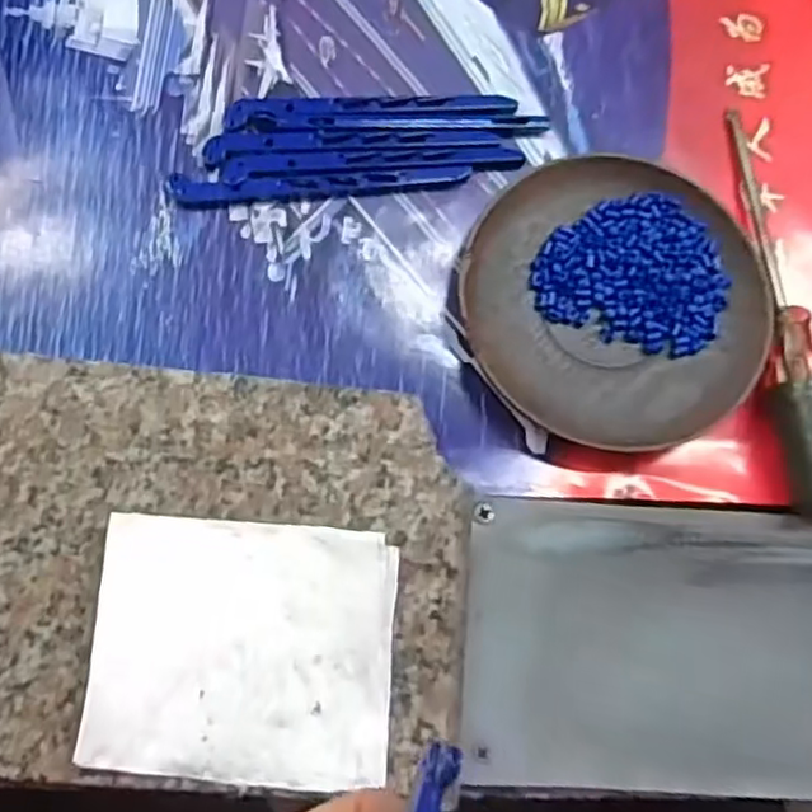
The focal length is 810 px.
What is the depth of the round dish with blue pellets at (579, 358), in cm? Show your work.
Edges: (449, 307), (773, 307)
Actual span ≈ 12.6 cm
Span in pixels = 773 - 449 = 324 px
Depth = focal length · actual span / span in pixels = 810 · 12.6 / 324 = 31.5 cm
